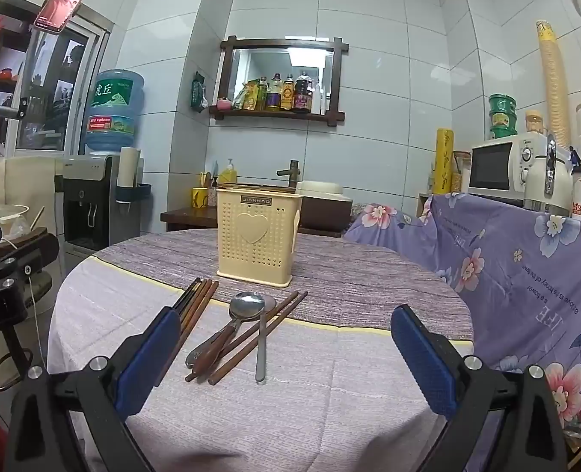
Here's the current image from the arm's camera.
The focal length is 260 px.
Operator: Order pixel (274, 239) and pixel (327, 241) by distance to the camera: which is closest?
Robot: Pixel (274, 239).
Operator: I want to know how far pixel (197, 363) is from the camera. Say it as you would aloud.
Robot: Twenty-one centimetres.
Operator: Find the depth of pixel (461, 328). Say it as you would aloud.
Robot: Thirty-two centimetres.
Operator: Is it the case that pixel (455, 335) is closer to the camera than pixel (404, 193)?
Robot: Yep.
Operator: How far do you reckon pixel (404, 193) is from pixel (274, 239)? Say it as you would aloud.
Robot: One hundred twenty-three centimetres.
Operator: Tell me the distance between the camera and pixel (298, 87). Say it as you would aloud.
Robot: One hundred twenty-six centimetres.
